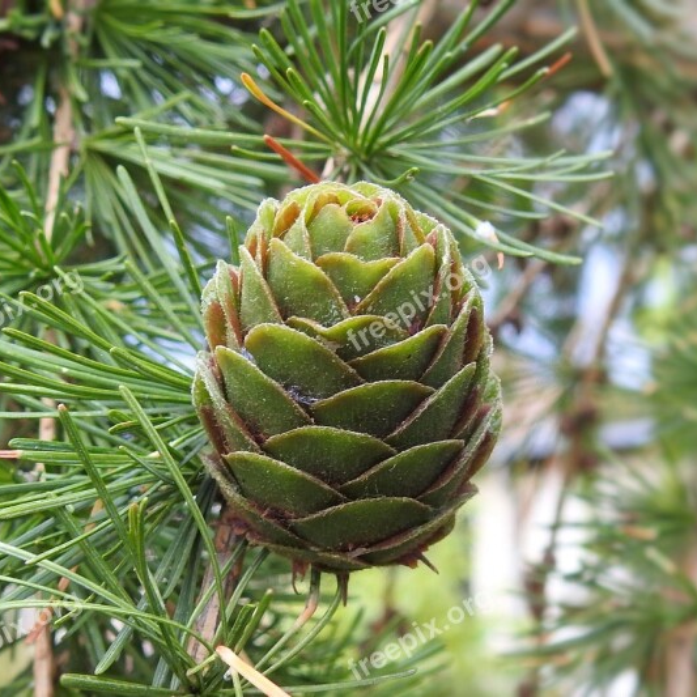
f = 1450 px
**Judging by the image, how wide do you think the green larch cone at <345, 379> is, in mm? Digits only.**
22

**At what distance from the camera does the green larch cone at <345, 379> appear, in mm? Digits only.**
109

